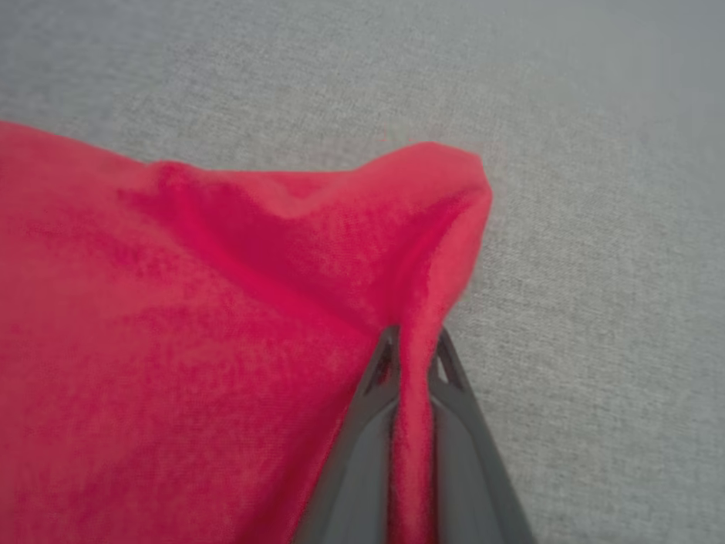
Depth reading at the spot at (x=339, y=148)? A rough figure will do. about 13 centimeters
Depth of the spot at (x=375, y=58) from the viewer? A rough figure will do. about 16 centimeters
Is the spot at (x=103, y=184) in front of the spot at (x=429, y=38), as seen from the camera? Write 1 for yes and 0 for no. 1
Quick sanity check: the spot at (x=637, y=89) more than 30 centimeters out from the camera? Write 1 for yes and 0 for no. 0
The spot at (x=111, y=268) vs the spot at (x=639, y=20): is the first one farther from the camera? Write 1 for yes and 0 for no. 0
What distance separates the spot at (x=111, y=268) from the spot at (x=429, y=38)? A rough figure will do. about 16 centimeters
